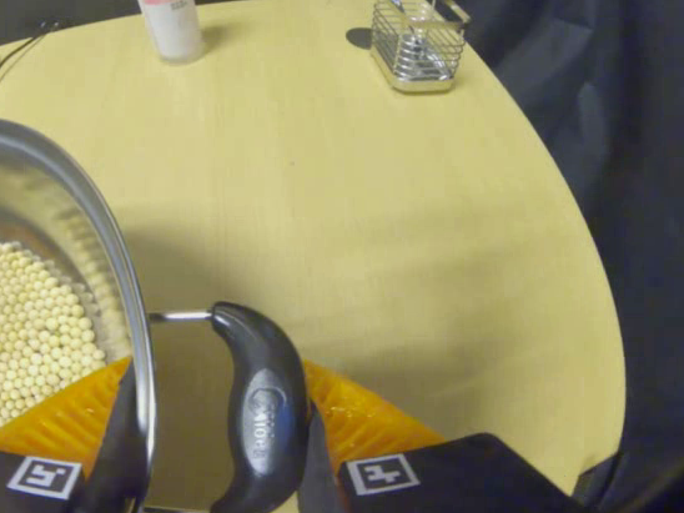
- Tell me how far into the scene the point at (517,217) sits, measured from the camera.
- About 0.337 m.
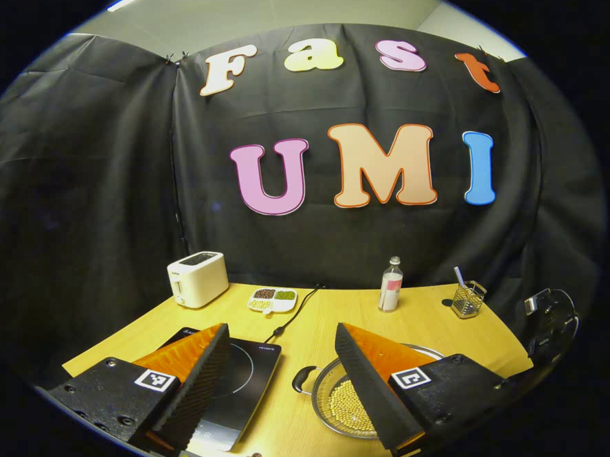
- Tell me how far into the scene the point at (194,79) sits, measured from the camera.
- About 0.701 m.
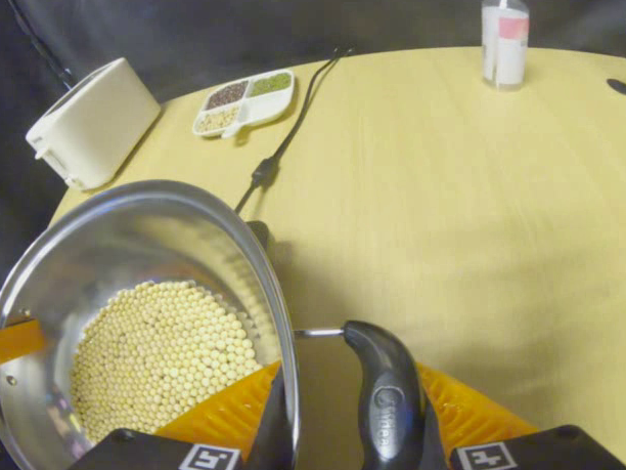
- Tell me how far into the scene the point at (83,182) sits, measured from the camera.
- About 0.426 m.
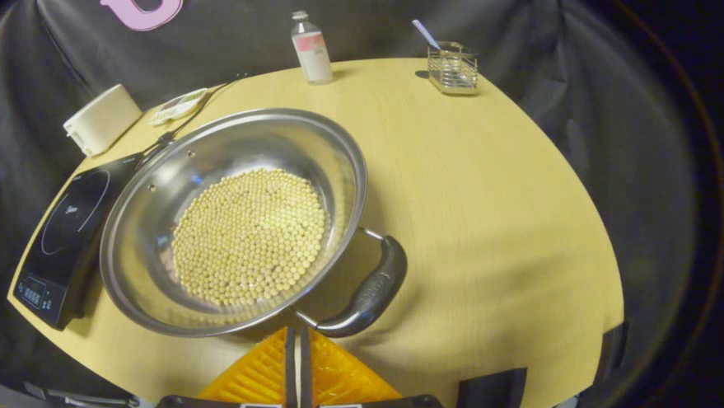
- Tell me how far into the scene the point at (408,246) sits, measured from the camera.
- About 0.243 m.
